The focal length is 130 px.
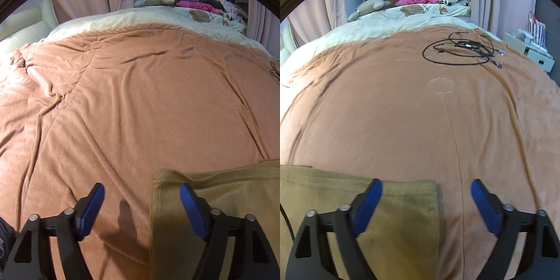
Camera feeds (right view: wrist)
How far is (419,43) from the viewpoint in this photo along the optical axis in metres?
0.380

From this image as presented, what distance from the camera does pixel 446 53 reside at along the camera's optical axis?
0.334 metres

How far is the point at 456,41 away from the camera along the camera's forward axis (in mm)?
372

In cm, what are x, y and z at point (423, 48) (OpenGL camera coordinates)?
(0.7, 29.1, -35.9)

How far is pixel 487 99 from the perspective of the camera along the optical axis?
0.239 m

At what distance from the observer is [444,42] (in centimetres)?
37.3

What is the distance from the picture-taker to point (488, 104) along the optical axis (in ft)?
0.767

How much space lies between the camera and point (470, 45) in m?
0.355

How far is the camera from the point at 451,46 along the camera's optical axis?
13.92 inches

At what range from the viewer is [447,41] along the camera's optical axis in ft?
1.233
